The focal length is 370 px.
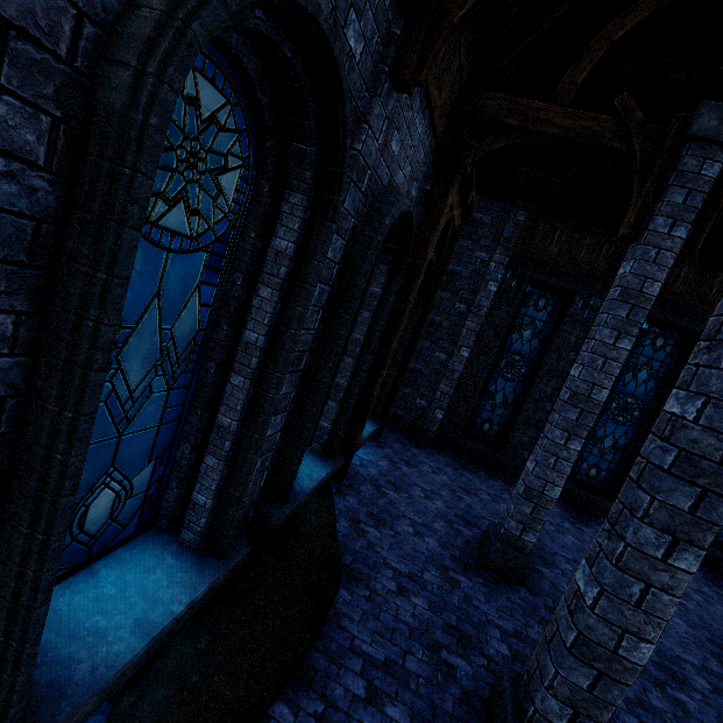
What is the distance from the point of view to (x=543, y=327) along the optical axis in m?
10.4

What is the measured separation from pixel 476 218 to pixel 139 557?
411 inches

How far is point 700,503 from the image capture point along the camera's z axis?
2639 millimetres

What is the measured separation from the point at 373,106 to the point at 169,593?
447 centimetres

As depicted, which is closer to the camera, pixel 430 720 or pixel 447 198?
pixel 430 720

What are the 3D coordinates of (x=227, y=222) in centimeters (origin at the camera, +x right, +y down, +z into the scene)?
(-103, -106, 286)

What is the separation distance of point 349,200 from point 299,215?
848 millimetres

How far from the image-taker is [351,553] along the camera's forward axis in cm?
522

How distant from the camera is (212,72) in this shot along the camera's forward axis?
226 centimetres

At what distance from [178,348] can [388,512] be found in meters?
5.02

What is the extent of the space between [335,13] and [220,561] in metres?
4.47

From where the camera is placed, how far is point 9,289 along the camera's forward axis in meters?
1.38

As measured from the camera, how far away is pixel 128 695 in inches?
108

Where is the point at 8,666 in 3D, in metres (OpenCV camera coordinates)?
(-1.67, 1.45, 1.75)

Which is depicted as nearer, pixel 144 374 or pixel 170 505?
pixel 144 374

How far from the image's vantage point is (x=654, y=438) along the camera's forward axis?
9.76 feet

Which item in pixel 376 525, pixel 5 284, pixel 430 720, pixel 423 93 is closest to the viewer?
pixel 5 284

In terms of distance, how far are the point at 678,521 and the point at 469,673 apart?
2.85 metres

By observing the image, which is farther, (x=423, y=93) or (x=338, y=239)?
(x=423, y=93)

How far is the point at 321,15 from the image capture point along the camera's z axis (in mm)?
1951

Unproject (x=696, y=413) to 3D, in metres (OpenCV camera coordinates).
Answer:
(2.38, 0.37, 2.65)

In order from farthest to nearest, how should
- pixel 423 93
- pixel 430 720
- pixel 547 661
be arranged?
pixel 423 93, pixel 430 720, pixel 547 661

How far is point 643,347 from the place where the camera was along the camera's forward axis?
9.79 metres
